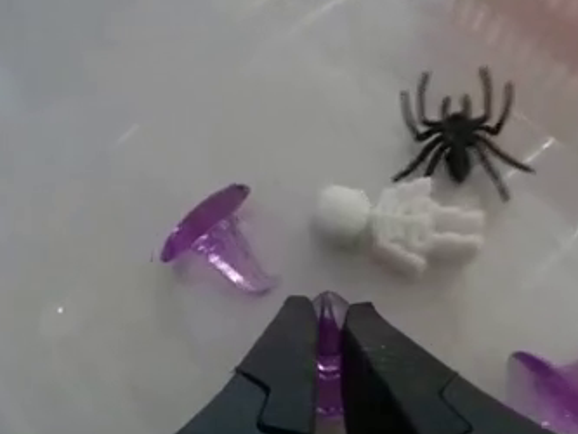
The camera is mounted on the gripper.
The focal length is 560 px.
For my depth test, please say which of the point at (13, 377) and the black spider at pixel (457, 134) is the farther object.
The black spider at pixel (457, 134), it's more distant.

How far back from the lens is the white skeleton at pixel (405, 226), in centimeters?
The white skeleton at pixel (405, 226) sits about 11.9 centimeters away.

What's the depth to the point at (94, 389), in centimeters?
Its depth is about 10.7 centimeters.

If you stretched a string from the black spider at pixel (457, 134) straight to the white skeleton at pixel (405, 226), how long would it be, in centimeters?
2.9 centimeters

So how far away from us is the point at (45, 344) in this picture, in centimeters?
The point at (45, 344) sits about 11.1 centimeters away.

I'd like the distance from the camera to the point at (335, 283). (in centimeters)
The depth is 11.7 centimeters.

